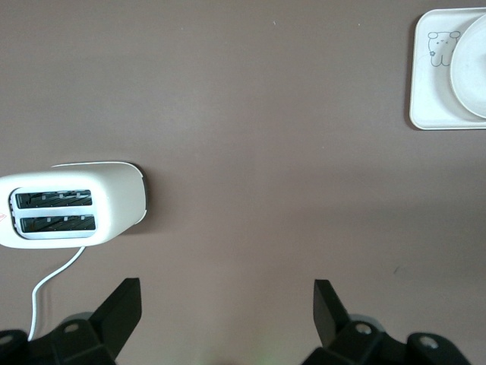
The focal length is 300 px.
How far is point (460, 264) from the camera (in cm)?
63.0
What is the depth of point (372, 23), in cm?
56.0
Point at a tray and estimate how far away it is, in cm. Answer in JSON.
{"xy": [436, 109], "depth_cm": 57.6}
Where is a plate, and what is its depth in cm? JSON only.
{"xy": [468, 62], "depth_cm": 55.9}
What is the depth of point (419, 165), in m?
0.600
